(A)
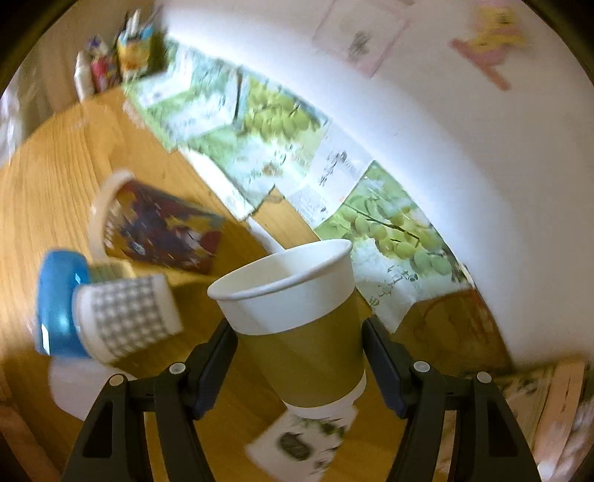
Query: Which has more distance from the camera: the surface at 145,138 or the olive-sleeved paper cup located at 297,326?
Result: The surface at 145,138
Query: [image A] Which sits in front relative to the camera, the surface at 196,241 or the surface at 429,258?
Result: The surface at 196,241
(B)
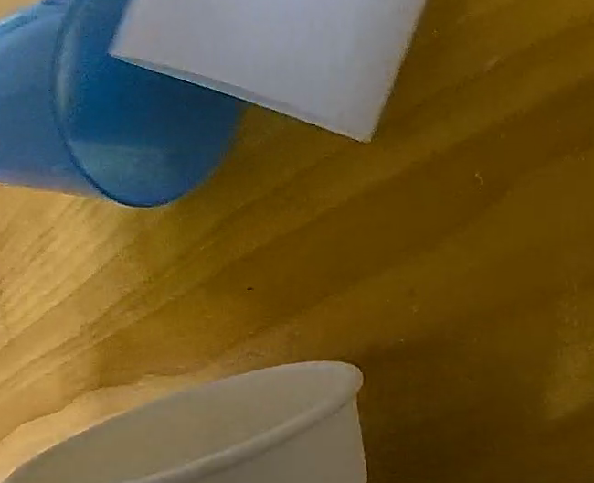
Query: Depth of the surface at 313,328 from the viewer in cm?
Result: 14.9 centimetres
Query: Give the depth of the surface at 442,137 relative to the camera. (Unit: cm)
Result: 13.2 centimetres
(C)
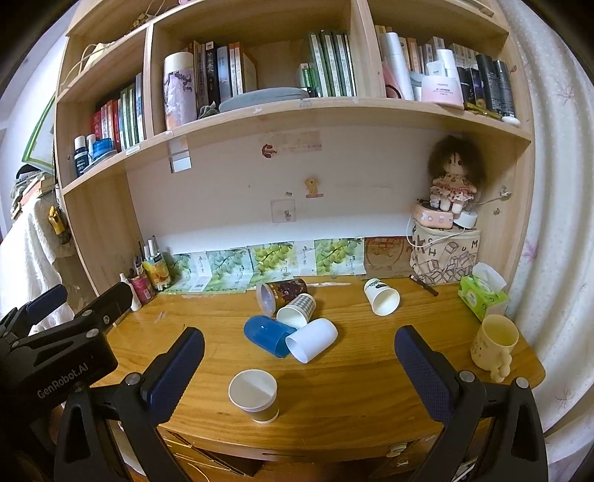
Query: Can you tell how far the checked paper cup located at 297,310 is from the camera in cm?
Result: 47.2 centimetres
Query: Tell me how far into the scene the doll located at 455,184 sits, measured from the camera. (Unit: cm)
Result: 48.7 centimetres
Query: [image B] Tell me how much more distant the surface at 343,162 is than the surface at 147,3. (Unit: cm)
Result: 3.6 centimetres
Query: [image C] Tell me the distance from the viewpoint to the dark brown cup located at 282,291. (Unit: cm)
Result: 54.5 centimetres
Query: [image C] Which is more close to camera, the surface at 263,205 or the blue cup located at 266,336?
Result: The blue cup located at 266,336
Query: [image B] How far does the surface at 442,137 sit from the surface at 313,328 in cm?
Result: 6.0 centimetres
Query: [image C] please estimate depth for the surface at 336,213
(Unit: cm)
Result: 65.9 centimetres
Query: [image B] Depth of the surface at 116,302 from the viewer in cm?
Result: 19.8 centimetres
